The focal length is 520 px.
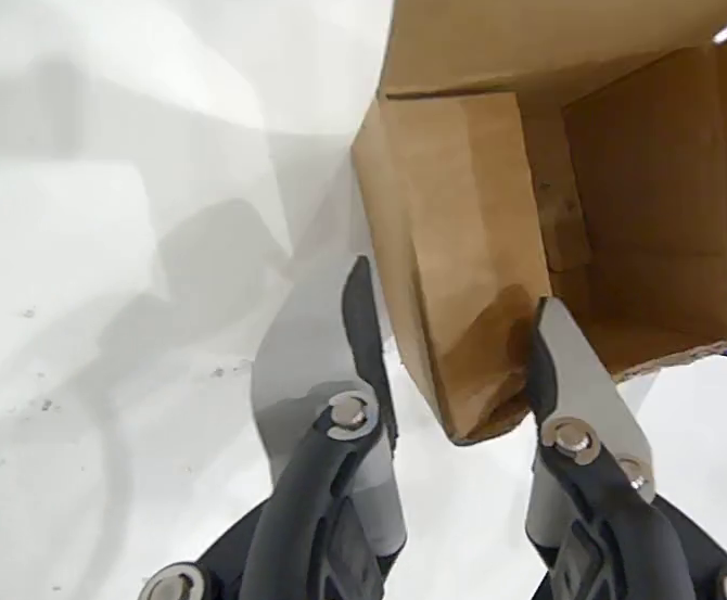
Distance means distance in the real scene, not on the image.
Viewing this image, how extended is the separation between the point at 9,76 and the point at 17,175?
0.071 feet

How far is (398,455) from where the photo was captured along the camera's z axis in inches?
8.46

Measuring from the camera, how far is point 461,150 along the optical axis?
0.429ft

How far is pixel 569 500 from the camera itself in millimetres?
74

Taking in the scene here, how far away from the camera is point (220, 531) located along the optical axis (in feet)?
0.56

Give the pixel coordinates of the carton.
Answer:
[648,239]

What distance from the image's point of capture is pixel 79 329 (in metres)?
0.14

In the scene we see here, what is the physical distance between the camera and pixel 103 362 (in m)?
0.15

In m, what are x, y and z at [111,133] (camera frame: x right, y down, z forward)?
(-0.062, -0.041, 0.142)

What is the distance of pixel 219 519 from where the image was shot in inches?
6.76

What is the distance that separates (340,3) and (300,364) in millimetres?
133

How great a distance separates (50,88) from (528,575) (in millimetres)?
312

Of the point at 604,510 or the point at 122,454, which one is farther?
the point at 122,454

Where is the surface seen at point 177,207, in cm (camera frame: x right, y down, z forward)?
(-5.0, -2.5, 15.3)

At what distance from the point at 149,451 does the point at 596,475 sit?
0.13 meters

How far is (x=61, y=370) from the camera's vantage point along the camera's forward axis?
14.2 cm

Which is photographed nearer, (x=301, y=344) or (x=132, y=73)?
(x=301, y=344)

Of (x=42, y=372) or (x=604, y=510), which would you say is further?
(x=42, y=372)
